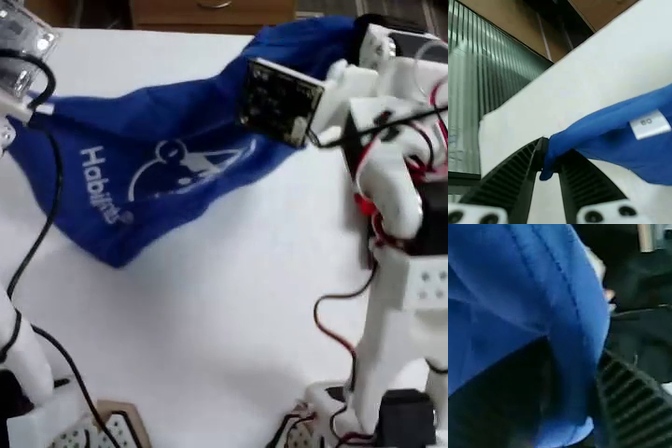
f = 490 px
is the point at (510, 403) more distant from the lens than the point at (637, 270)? no
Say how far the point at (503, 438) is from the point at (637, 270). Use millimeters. 1615 millimetres
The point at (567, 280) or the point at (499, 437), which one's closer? the point at (499, 437)
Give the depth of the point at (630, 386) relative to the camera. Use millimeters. 114 millimetres
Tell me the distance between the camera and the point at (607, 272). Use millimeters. 1683 millimetres
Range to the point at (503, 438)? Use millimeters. 98 millimetres
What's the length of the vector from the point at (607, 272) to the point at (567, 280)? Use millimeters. 1585 millimetres
